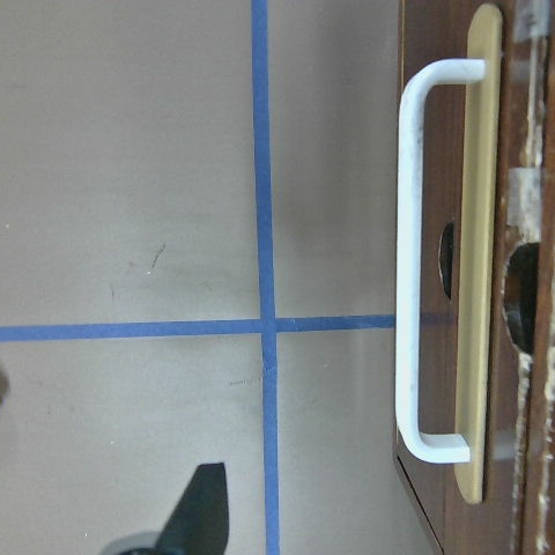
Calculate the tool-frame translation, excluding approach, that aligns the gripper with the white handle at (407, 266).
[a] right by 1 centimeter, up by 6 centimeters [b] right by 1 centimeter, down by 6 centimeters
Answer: a
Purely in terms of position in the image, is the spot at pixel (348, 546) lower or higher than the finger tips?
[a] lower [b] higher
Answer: a
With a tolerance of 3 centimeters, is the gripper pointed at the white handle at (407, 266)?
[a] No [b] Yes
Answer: a
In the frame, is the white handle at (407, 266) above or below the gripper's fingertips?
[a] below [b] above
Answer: b
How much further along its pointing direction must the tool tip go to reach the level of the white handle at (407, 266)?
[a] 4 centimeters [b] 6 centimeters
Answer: b
